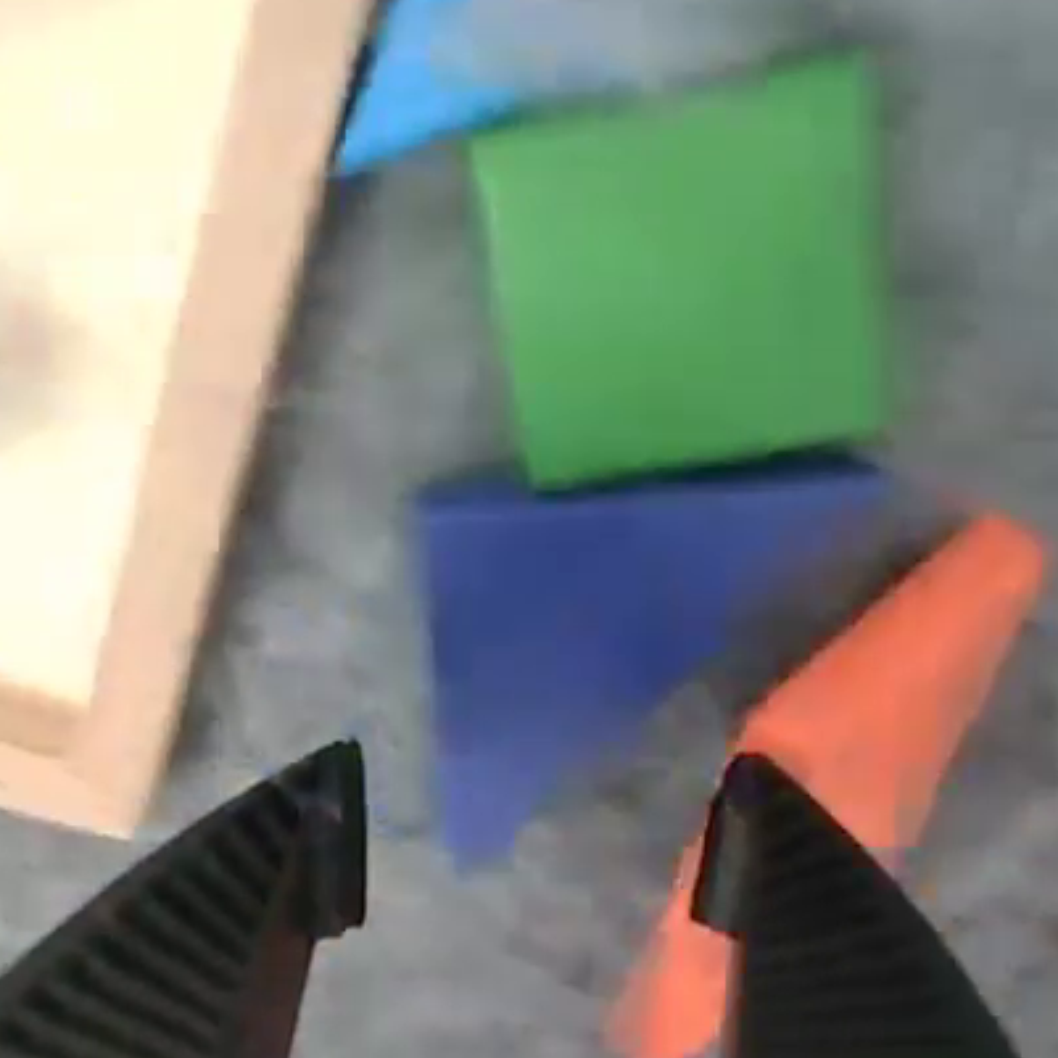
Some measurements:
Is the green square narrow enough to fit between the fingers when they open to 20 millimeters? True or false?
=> false
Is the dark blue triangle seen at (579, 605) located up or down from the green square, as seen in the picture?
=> down
